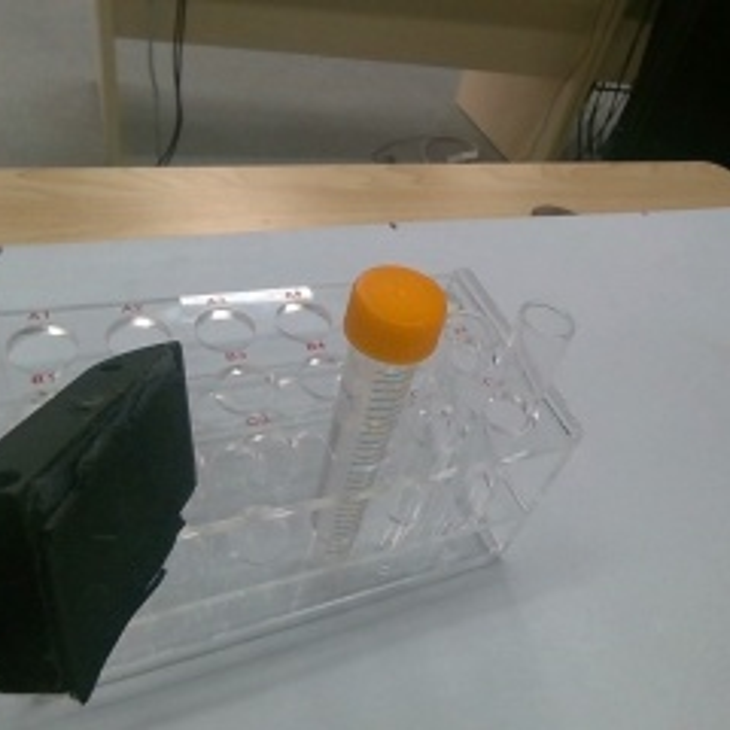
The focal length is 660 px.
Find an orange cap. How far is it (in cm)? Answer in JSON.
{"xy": [396, 311], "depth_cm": 13.6}
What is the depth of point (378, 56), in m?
1.509
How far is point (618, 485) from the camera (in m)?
0.282
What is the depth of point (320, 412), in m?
0.176
